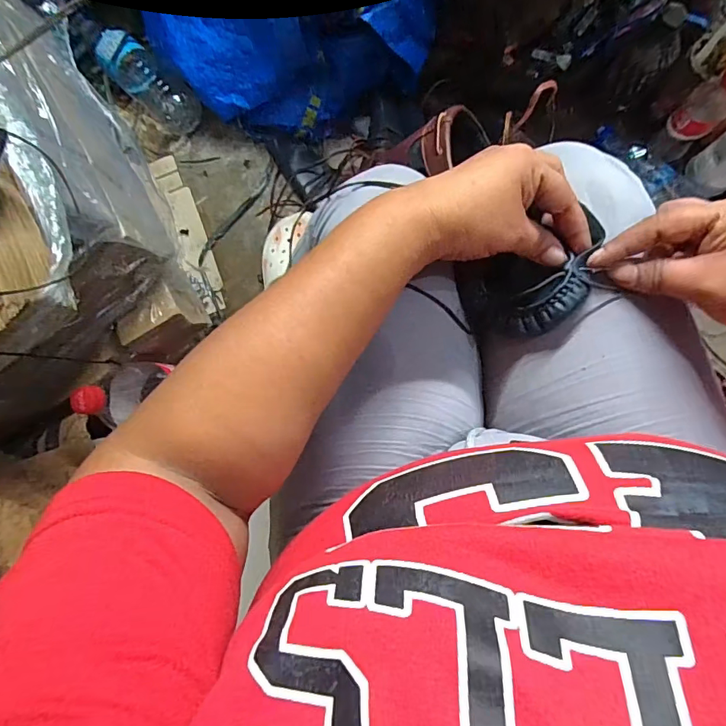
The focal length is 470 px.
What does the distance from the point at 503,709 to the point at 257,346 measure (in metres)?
0.17

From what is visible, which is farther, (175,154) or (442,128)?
(175,154)

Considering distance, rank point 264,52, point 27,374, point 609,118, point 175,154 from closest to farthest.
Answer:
point 27,374 < point 264,52 < point 609,118 < point 175,154

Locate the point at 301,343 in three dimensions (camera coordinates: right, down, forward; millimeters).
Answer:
(-31, -10, 235)

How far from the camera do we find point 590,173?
333 mm

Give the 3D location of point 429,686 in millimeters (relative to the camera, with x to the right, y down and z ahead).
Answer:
(18, 88, 128)

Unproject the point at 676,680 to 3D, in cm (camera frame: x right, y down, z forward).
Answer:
(8.6, 8.7, 12.7)

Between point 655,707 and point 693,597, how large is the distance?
0.108 ft

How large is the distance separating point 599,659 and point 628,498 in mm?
82

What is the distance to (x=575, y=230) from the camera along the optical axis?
0.986 feet

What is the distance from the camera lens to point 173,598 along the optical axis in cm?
16.6

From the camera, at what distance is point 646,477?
20.4cm

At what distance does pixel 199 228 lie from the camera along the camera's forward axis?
812 mm

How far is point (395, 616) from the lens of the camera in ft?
0.47

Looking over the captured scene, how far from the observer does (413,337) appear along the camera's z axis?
32.8 centimetres

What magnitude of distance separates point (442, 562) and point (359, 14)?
70.9cm

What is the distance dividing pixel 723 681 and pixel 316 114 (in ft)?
2.59

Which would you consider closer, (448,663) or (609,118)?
(448,663)

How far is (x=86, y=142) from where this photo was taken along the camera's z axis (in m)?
0.52

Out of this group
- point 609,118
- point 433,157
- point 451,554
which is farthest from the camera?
point 609,118

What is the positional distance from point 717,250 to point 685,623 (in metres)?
0.22

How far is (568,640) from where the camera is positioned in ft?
0.46

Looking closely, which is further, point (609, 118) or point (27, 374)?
point (609, 118)
